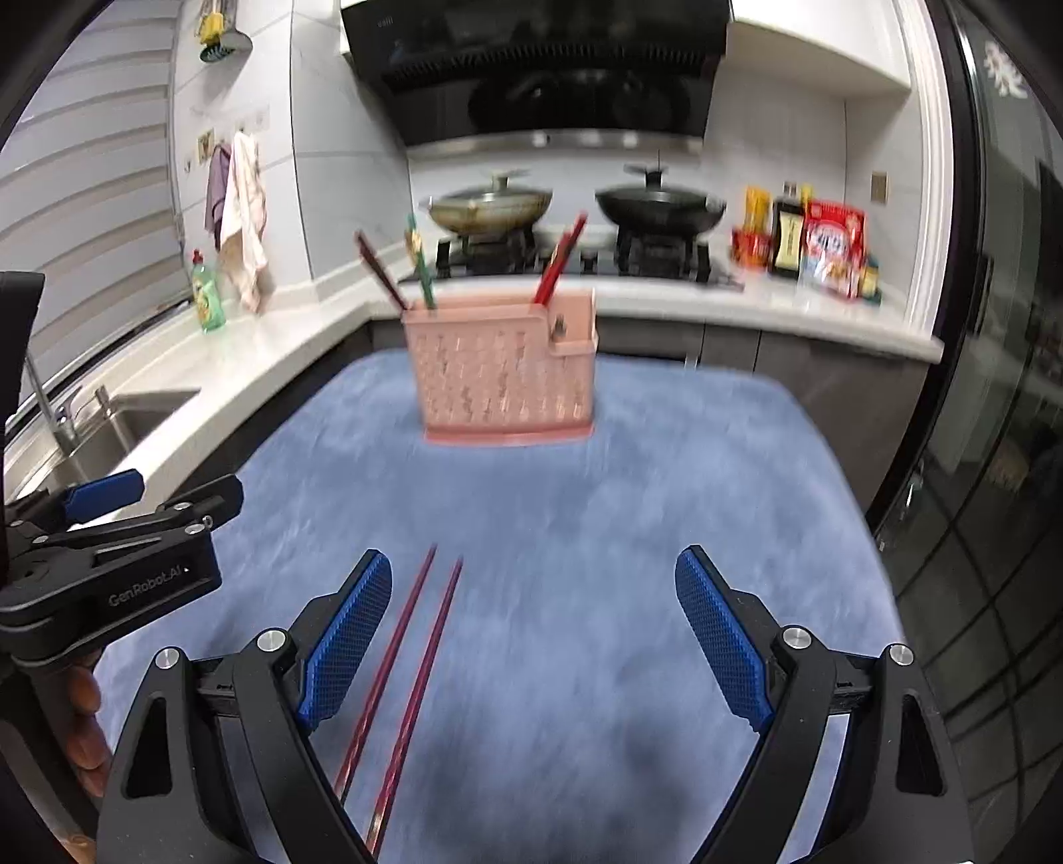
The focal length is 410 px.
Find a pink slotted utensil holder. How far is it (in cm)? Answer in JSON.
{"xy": [509, 365], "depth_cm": 38.7}
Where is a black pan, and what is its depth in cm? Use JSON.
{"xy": [659, 203], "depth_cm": 73.5}
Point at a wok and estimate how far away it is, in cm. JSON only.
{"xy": [492, 207], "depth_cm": 80.7}
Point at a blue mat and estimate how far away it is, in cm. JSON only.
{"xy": [598, 532], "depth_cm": 33.6}
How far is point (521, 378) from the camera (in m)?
0.400
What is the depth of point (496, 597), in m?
0.287
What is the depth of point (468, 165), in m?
1.071
